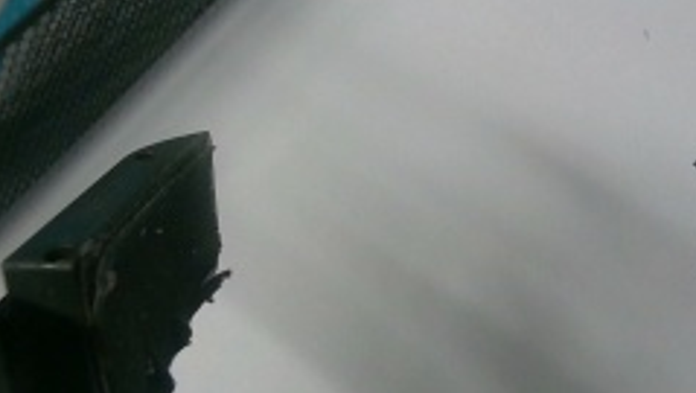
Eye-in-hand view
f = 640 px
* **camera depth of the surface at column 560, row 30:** 8.6 in
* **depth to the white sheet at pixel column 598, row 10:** 8.6 in
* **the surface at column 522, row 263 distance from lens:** 7.4 in
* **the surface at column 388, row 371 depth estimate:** 7.2 in
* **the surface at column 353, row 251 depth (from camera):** 7.8 in
